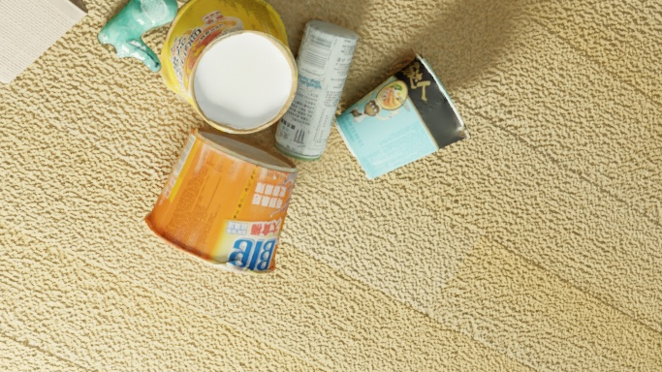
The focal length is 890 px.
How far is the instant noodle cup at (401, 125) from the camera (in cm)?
97.6
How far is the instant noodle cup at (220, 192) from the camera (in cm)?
94.1
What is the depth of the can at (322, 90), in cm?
96.5
